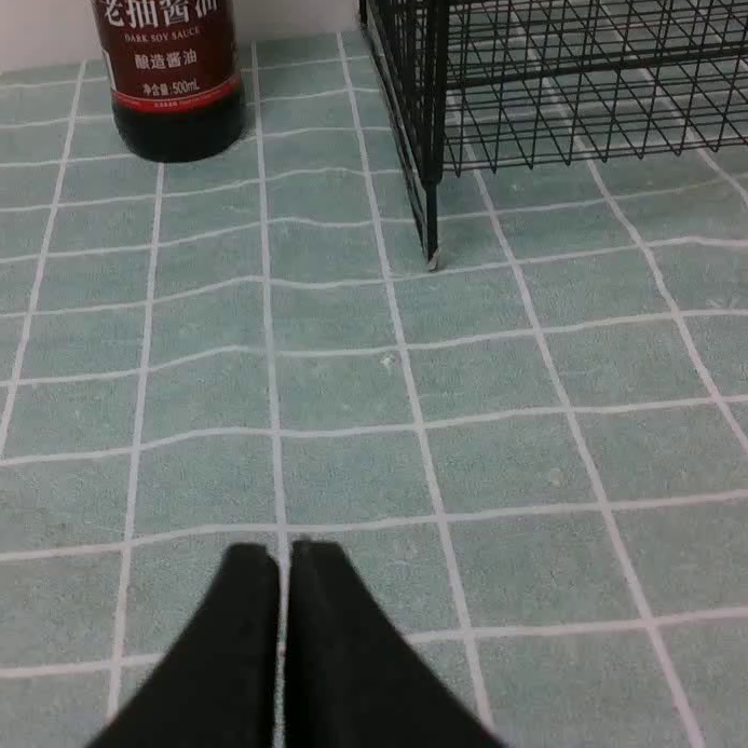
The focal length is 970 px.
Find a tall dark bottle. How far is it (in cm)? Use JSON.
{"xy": [163, 10], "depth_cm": 42.5}
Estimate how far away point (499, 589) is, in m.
0.276
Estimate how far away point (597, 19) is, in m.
0.509
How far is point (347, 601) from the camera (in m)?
0.097
